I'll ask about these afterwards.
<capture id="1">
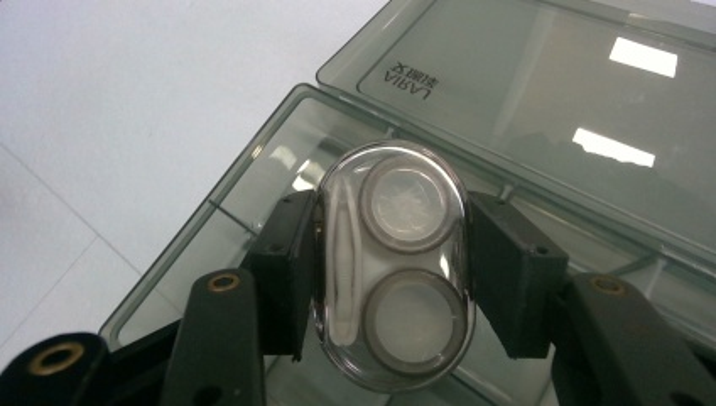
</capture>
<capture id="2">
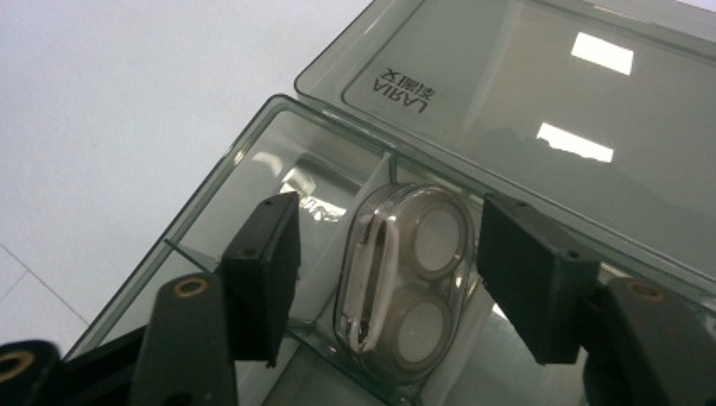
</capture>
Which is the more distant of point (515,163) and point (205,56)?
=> Point (205,56).
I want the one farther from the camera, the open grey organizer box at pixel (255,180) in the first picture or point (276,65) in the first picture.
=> Point (276,65) in the first picture.
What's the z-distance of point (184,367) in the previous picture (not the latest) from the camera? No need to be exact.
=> ~5 centimetres.
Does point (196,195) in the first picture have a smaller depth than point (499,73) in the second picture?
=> No.
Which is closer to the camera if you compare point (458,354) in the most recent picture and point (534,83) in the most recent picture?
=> Point (458,354) in the most recent picture.
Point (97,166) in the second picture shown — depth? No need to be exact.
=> ~18 centimetres.
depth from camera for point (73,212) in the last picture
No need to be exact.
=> ~17 centimetres.
